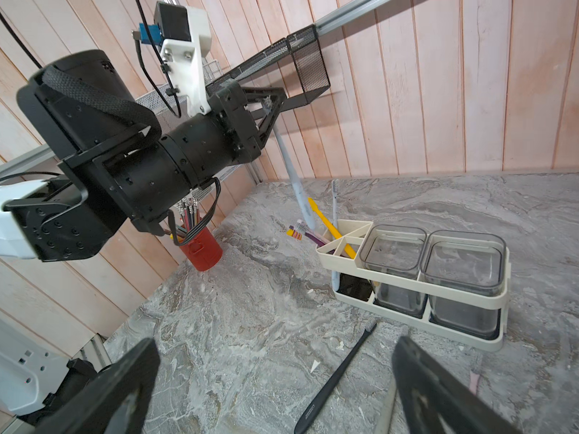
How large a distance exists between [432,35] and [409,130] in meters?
0.187

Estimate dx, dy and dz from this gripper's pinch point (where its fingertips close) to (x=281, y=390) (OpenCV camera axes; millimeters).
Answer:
(-10, 200, 282)

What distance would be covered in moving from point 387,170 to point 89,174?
702 mm

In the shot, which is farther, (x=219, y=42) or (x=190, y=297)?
(x=219, y=42)

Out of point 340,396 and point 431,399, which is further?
point 340,396

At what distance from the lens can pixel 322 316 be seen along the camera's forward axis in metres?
0.446

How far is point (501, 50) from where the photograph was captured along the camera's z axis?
0.450m

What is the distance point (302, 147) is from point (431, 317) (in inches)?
25.31

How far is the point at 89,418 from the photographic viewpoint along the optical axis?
0.060 meters

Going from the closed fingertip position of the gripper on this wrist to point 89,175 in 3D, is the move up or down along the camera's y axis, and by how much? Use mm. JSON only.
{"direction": "up", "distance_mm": 82}

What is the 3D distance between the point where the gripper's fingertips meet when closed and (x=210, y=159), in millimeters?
183

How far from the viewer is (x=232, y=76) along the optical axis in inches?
25.06

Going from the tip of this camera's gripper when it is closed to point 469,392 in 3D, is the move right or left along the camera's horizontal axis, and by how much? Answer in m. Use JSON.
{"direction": "right", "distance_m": 0.053}

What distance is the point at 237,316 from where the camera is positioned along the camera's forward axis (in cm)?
52.4

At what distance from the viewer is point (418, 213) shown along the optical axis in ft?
1.764

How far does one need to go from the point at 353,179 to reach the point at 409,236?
404 millimetres

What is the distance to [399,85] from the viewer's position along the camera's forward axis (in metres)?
0.577

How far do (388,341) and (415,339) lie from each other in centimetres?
3.8

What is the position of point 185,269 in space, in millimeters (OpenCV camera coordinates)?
(-333, 156, 754)

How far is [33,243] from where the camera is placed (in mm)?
211

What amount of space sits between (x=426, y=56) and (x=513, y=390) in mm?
543

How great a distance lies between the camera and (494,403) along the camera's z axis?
28.4 centimetres

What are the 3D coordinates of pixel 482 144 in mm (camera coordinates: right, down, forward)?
(416, -146, 547)

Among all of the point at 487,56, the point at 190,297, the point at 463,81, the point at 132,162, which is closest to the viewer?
the point at 132,162

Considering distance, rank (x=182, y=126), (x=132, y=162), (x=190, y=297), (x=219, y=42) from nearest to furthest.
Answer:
(x=132, y=162) < (x=182, y=126) < (x=190, y=297) < (x=219, y=42)

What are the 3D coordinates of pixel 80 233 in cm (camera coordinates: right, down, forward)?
(-18.7, 1.4, 20.7)

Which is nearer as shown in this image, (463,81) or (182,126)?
(182,126)
